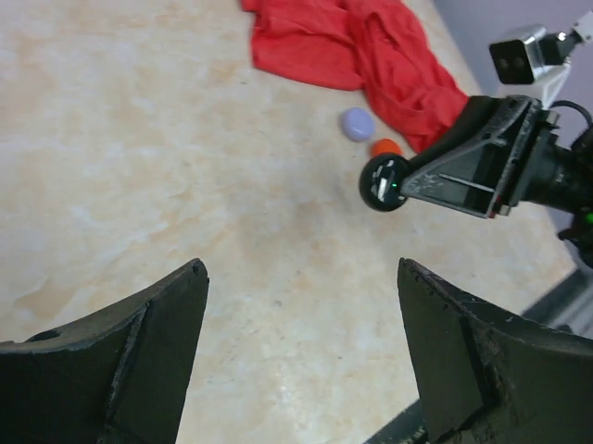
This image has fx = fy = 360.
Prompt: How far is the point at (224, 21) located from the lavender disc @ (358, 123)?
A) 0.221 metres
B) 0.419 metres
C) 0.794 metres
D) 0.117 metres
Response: A

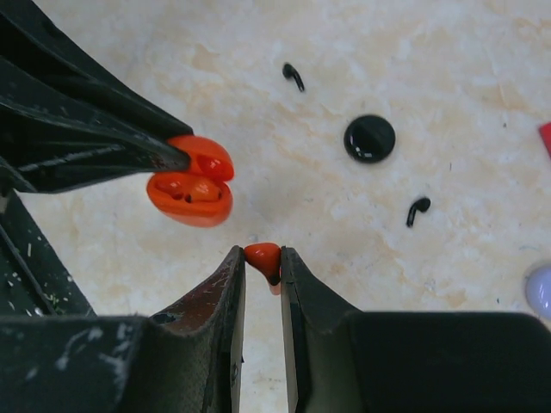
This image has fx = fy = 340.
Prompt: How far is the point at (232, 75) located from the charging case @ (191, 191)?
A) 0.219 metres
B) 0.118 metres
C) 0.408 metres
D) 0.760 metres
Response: A

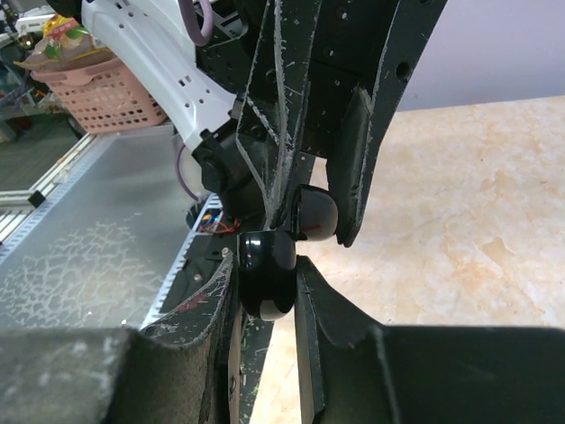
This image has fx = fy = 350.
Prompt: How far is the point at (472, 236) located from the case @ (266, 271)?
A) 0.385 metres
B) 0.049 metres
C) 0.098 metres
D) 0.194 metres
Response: A

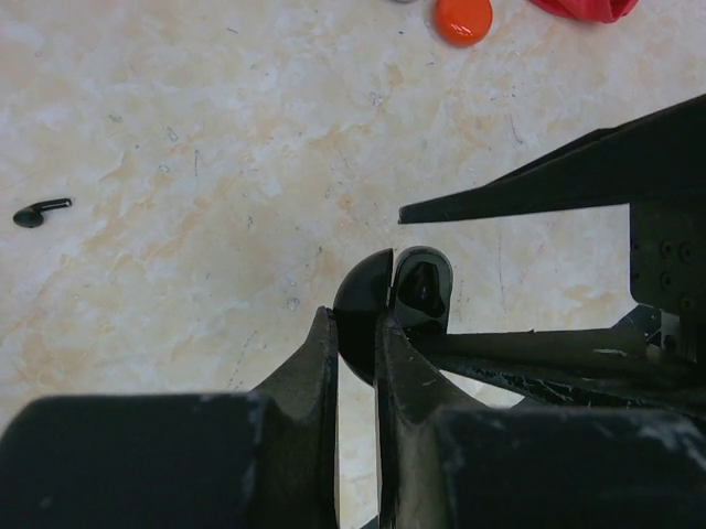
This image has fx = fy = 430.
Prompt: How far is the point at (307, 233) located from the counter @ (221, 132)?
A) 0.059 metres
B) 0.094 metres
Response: B

